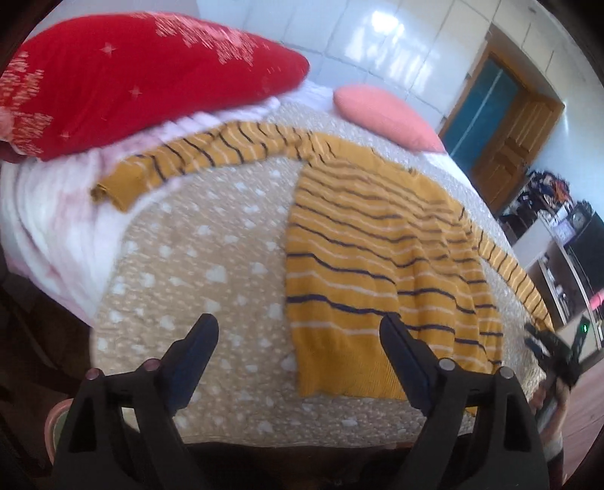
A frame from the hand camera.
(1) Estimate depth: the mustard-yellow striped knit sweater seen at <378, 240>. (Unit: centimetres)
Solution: 28.3 cm
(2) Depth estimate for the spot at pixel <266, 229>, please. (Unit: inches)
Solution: 9.4 in
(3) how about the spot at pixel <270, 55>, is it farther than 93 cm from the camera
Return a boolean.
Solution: false
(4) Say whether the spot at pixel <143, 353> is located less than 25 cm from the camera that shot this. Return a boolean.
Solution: true
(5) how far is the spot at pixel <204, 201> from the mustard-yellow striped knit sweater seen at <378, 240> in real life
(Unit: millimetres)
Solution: 215 mm
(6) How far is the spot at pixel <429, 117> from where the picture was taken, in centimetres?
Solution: 177.9 cm
